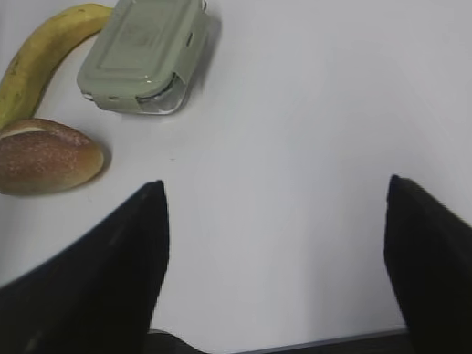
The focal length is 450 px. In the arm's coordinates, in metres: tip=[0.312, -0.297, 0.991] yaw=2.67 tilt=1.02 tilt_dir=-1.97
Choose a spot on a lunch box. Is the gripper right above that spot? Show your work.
Lunch box: at (142, 48)
Spot straight below the gripper: (313, 336)
Error right in the picture ≈ -0.142 m
Error up in the picture ≈ 0.242 m
Picture right, in the arm's axes = (cos(yaw), sin(yaw)) = (cos(2.67), sin(2.67)) = (-0.891, 0.454)
Picture up, in the arm's axes = (-sin(yaw), cos(yaw)) = (-0.454, -0.891)
Move = error right · picture right + error up · picture up = -0.142 · (-0.891, 0.454) + 0.242 · (-0.454, -0.891) = (0.017, -0.280) m
New position = tip + move = (0.312, -0.297) + (0.017, -0.280) = (0.329, -0.577) m
Length of the move = √(0.017² + (-0.280)²) = 0.281 m
Lined up (within 0.02 m)? 0.281 ≥ 0.02, so no
